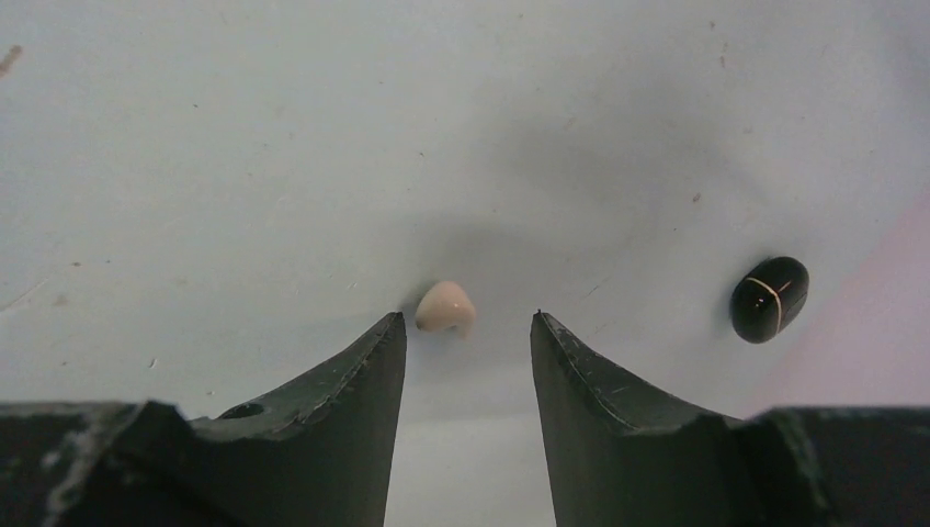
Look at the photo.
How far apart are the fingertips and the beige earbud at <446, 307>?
About 1.0 cm.
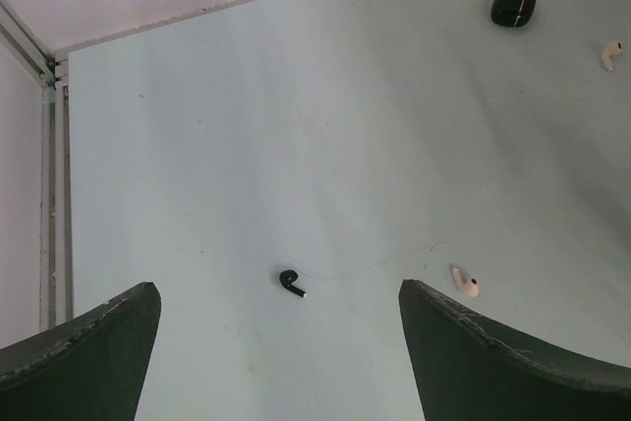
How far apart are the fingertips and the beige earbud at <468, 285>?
About 29.7 cm.
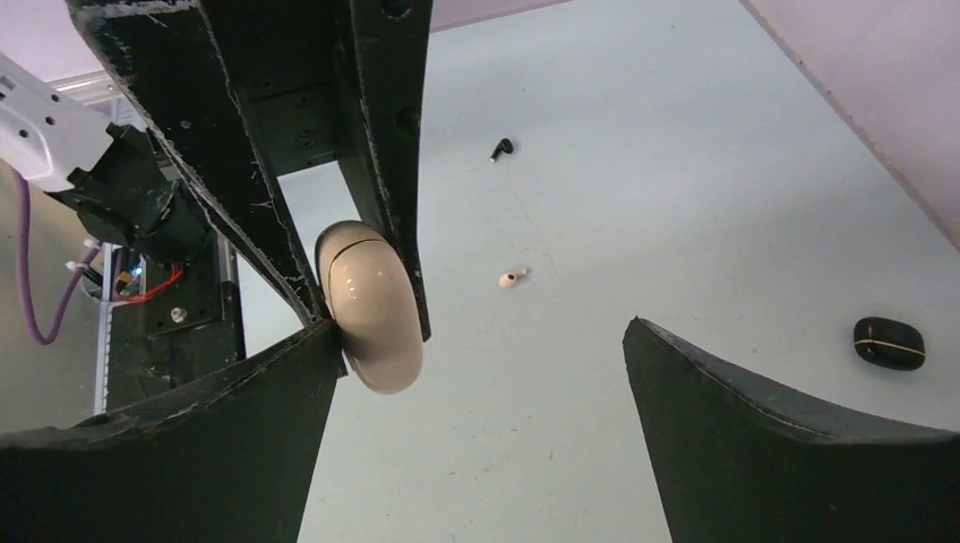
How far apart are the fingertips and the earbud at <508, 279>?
About 33.3 cm.
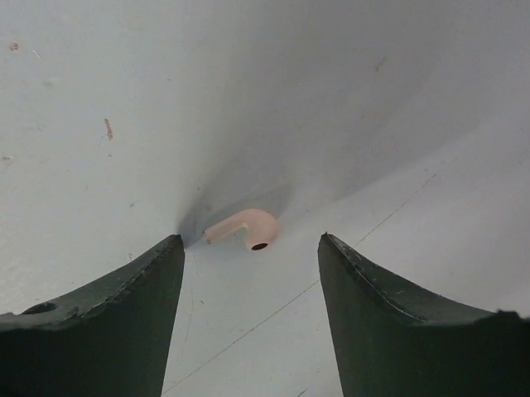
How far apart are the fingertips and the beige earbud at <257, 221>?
About 1.1 cm.
